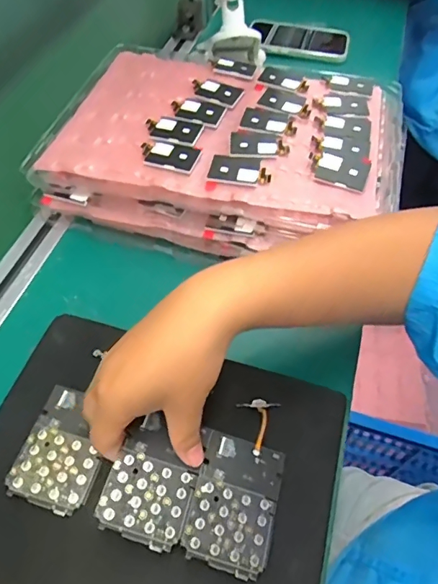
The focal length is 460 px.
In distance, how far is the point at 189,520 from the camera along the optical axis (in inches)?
11.33

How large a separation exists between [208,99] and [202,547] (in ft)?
1.380

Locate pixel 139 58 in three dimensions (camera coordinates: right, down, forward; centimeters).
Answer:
(-9.4, -27.6, 54.2)

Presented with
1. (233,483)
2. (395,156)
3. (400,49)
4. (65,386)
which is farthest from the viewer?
(400,49)

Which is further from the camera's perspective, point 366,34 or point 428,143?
point 428,143

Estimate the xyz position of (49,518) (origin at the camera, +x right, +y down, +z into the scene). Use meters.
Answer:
(-0.110, 0.146, 0.295)

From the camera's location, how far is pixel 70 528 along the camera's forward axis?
0.959 ft

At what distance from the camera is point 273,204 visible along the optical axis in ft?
1.339

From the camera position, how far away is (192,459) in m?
0.305

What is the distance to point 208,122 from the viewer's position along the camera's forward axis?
46.8 cm

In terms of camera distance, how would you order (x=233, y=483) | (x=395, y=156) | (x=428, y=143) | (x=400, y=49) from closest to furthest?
(x=233, y=483)
(x=395, y=156)
(x=400, y=49)
(x=428, y=143)

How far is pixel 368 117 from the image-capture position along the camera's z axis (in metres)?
0.478

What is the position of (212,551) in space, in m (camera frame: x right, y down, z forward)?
(-0.004, 0.160, 0.282)

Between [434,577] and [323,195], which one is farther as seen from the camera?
[323,195]

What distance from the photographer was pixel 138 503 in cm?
28.5

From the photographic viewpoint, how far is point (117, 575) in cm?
27.7

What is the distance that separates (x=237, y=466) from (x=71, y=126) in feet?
1.208

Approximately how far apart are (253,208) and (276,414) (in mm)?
180

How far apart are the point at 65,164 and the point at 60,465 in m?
0.272

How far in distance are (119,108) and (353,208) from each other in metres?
0.274

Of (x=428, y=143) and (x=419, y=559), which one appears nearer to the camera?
(x=419, y=559)

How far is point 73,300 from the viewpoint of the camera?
412mm

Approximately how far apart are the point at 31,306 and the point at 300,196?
0.259m
